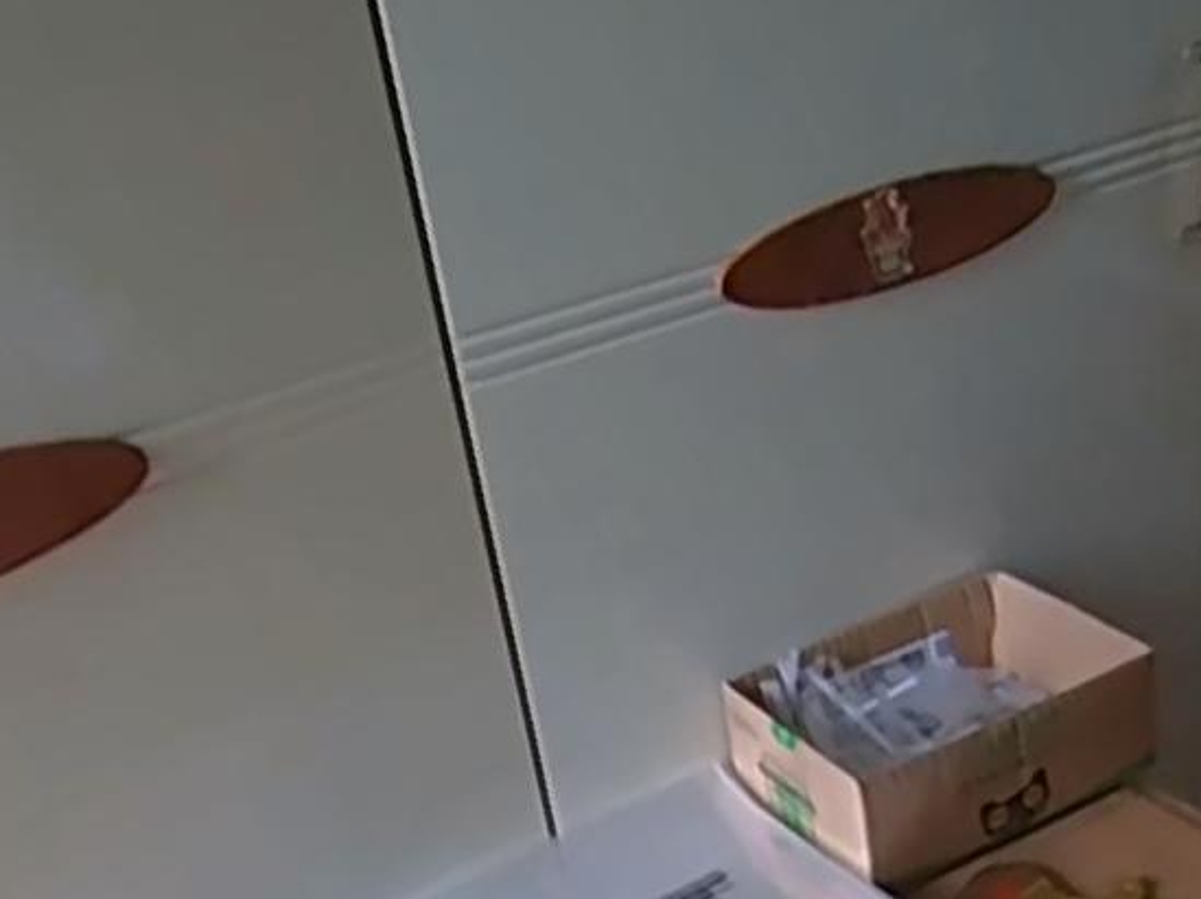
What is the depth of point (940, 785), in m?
0.75
